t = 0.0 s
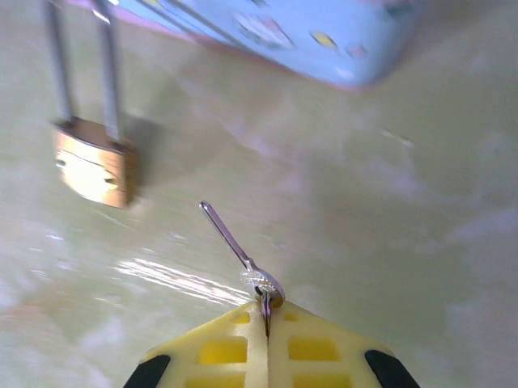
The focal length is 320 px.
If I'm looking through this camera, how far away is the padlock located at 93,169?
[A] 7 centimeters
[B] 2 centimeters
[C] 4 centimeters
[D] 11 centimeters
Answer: D
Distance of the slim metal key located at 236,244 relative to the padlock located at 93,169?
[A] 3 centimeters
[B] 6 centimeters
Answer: B
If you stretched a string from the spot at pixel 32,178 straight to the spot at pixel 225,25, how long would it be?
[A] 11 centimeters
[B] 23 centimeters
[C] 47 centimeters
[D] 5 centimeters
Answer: A
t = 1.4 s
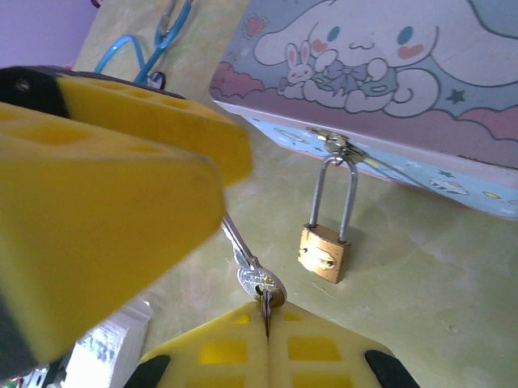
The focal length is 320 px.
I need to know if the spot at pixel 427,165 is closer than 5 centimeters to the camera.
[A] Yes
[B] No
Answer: B
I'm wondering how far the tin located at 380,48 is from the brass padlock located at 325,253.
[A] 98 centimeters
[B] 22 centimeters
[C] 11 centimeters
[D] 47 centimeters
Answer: C
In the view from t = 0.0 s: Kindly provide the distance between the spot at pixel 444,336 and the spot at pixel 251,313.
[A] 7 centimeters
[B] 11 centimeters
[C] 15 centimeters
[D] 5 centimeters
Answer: A
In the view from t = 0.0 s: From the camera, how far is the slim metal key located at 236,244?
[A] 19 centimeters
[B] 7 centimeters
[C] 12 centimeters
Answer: C
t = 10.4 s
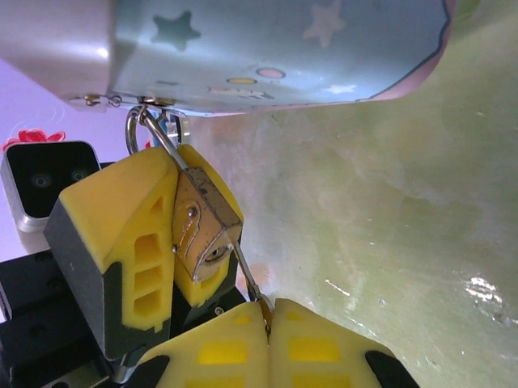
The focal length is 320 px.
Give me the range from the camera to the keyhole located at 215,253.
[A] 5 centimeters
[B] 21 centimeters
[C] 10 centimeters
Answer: C
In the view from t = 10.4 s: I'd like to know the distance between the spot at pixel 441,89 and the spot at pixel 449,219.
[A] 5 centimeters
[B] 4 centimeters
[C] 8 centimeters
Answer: B
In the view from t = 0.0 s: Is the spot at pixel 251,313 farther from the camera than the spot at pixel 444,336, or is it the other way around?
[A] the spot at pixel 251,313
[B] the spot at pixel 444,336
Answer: B
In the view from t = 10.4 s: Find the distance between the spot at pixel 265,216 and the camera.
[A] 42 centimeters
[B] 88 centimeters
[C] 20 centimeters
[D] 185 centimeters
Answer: C
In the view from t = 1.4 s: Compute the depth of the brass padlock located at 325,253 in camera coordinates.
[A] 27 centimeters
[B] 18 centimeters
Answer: B
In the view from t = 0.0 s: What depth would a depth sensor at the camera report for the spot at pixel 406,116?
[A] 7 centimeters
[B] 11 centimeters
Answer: B
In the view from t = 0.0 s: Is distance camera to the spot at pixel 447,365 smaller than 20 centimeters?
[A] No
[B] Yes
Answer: B
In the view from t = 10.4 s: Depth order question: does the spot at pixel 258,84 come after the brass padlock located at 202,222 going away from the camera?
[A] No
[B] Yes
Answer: A
